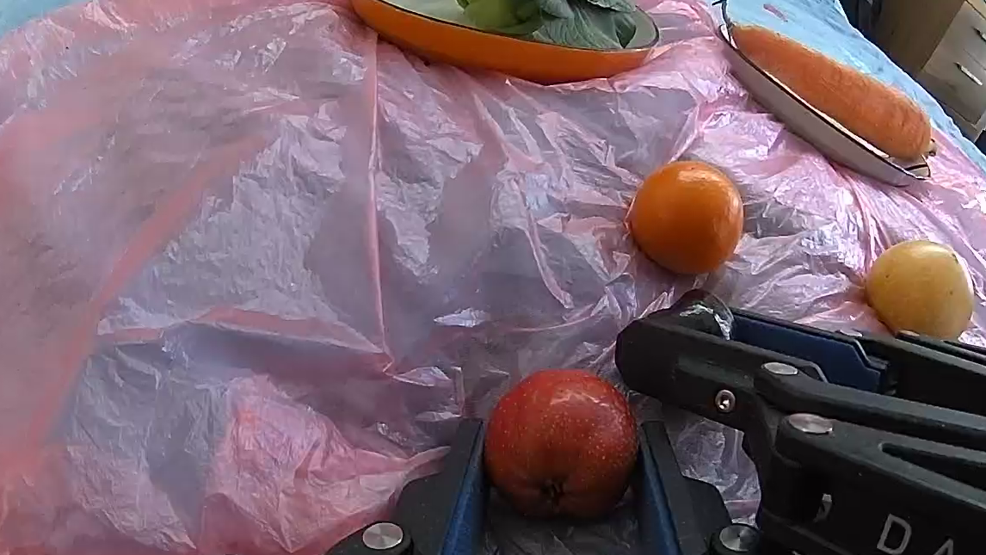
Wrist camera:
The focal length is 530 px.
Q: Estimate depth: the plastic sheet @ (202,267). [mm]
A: 96
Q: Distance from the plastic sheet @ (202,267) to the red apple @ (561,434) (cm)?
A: 8.4
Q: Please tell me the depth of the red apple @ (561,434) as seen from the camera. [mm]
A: 99
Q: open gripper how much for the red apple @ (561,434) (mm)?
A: 30
